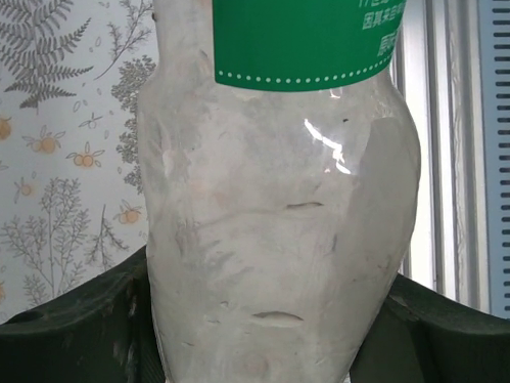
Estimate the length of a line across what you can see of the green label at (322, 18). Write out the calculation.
Physical size ≈ 2.7 cm
Endpoints: (214, 18), (401, 18)
Apparent size = 401 - 214 = 187 px
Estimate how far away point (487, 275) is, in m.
0.350
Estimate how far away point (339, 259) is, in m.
0.075
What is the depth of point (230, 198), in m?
0.068
